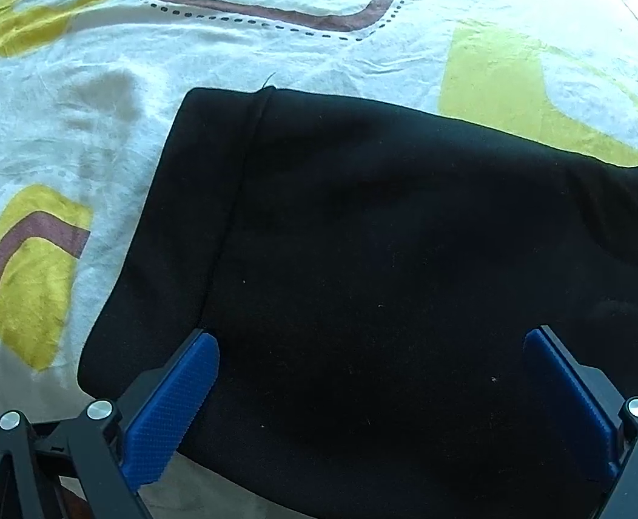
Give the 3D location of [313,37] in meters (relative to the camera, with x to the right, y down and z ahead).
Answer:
(-0.008, -0.155, 0.230)

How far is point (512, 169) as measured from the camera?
15.3 centimetres

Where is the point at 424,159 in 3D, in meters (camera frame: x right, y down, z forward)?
(0.045, -0.043, 0.151)

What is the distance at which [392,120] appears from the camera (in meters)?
0.159

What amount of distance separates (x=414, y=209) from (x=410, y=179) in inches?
0.52

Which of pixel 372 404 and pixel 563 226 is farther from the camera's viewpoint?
pixel 563 226

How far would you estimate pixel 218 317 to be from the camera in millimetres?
131

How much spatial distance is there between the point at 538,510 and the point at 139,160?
24.1cm

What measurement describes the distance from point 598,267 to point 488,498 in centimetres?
12.2

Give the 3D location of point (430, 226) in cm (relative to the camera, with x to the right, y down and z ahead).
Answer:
(4.4, -1.3, 14.3)

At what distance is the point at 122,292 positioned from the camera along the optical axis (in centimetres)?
13.1

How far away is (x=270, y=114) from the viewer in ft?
0.518

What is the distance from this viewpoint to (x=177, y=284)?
13.3 cm

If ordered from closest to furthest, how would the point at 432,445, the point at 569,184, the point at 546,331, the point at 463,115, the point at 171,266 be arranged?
the point at 546,331 < the point at 432,445 < the point at 171,266 < the point at 569,184 < the point at 463,115

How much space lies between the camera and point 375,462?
0.115 meters

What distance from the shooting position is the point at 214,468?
11.3cm

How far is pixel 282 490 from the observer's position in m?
0.110

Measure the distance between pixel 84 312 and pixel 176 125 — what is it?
9.3cm

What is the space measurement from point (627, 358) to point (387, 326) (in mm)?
128

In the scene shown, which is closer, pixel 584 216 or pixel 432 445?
pixel 432 445

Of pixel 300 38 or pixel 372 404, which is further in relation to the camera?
pixel 300 38

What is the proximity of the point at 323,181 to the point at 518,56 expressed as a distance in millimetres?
249

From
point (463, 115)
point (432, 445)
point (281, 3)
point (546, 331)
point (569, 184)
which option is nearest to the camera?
point (546, 331)
